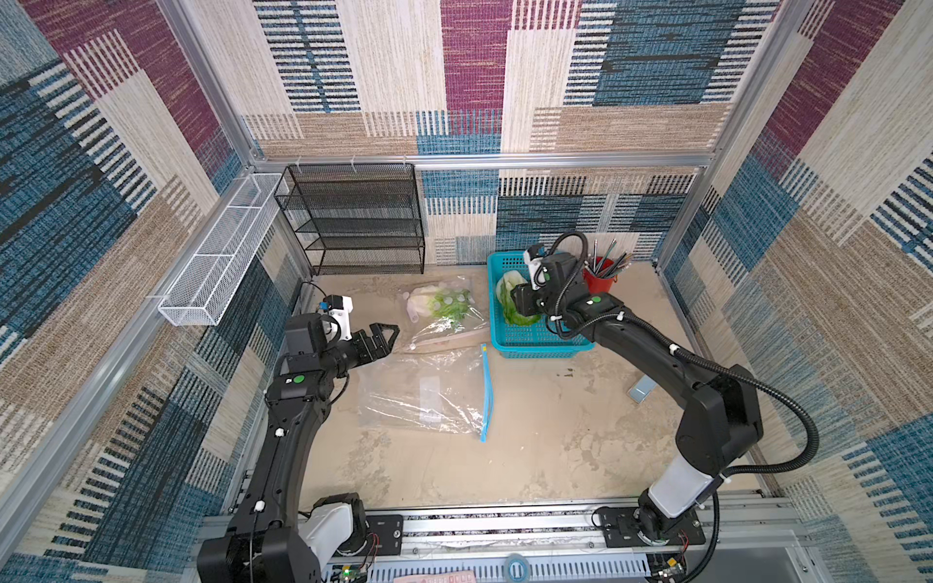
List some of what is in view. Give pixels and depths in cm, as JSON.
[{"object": "black wire shelf rack", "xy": [341, 215], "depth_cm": 111.4}, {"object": "white wire mesh tray", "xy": [208, 284], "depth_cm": 73.0}, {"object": "aluminium base rail", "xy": [559, 537], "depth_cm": 74.8}]
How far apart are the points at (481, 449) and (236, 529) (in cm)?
54.3
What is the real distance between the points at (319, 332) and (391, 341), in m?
0.15
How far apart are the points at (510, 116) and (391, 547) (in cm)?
98.0
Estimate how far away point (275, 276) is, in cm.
108.4
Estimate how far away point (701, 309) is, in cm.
106.6
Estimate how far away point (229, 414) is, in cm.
86.0
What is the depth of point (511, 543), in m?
0.74
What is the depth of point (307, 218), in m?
1.10
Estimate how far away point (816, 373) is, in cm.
71.0
